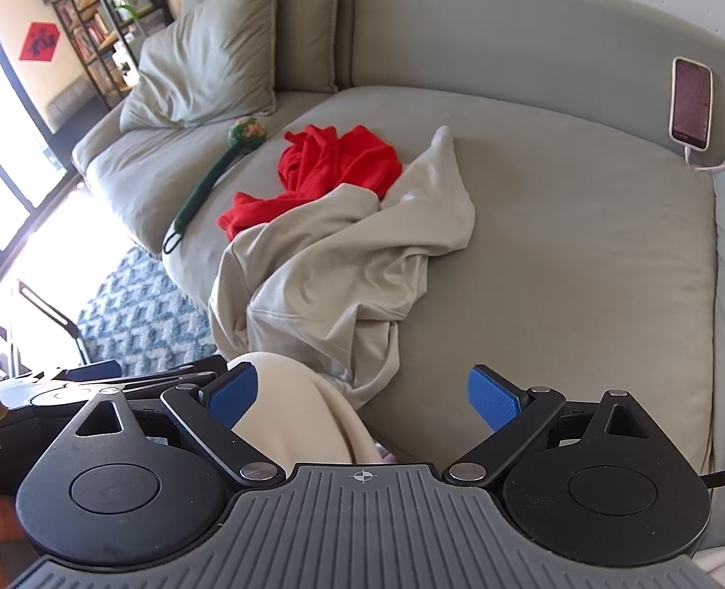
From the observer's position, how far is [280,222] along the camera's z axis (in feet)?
1.002

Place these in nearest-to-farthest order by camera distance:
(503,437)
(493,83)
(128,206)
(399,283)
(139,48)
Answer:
(503,437), (399,283), (493,83), (128,206), (139,48)

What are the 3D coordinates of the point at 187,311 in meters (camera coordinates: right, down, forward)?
(-0.510, 0.051, 0.941)

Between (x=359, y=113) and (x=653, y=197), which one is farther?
(x=359, y=113)

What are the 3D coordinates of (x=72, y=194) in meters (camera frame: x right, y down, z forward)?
(-2.348, -0.794, 2.045)

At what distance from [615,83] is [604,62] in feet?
0.141

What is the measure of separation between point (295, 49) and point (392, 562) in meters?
0.972

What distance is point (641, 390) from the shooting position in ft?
0.721

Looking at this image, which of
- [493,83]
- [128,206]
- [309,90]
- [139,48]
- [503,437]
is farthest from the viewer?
[139,48]

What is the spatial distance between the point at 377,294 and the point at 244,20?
0.834 m

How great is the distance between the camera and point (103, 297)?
42.95 inches

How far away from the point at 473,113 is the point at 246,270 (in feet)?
1.603

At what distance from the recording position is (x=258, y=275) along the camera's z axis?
0.332 metres

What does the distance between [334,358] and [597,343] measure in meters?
0.234

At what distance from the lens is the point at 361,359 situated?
298mm

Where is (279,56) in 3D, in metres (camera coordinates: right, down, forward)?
(-0.221, -0.619, 0.752)

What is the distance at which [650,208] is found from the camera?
0.344 m

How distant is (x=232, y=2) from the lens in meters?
0.650

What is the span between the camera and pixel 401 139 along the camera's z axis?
54.3 centimetres

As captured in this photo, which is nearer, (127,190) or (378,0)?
(378,0)

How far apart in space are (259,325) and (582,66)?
0.680 m

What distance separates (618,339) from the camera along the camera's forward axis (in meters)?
0.256

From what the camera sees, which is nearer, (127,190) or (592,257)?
(592,257)
